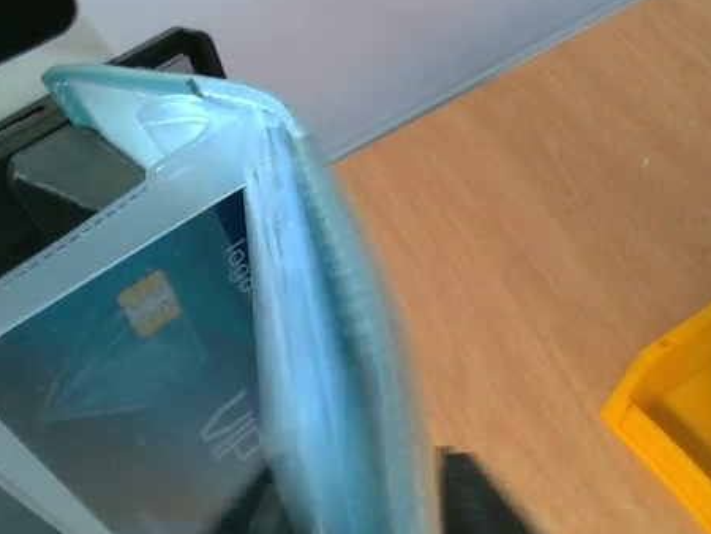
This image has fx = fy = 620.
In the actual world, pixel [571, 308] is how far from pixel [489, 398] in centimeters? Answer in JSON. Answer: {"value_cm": 10.5}
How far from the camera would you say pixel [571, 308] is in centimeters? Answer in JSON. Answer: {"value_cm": 52.4}
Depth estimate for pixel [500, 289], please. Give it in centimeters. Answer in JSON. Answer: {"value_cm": 55.7}
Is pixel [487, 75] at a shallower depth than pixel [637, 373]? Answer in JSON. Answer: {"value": false}
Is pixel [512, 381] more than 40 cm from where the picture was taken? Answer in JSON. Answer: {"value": true}
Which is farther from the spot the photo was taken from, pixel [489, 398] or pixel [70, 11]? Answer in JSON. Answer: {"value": "pixel [489, 398]"}
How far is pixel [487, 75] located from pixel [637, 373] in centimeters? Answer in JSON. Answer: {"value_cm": 46.8}
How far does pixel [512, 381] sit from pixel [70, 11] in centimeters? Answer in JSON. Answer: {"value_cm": 43.4}
